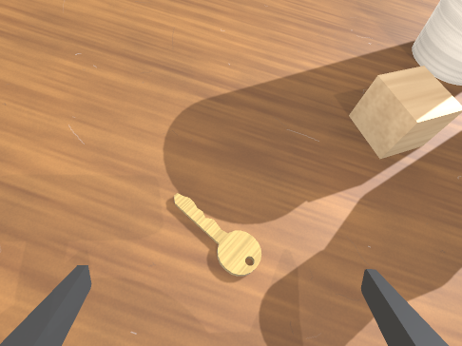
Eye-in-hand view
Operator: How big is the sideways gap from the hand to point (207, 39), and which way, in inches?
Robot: Estimate: 0.5 inches to the left.
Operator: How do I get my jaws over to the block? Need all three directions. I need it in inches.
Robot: To get to the block: 3.4 inches to the right, 1.5 inches up and 3.0 inches forward.
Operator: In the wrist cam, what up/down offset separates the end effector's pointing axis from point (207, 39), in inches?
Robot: Nudge it 2.7 inches up.
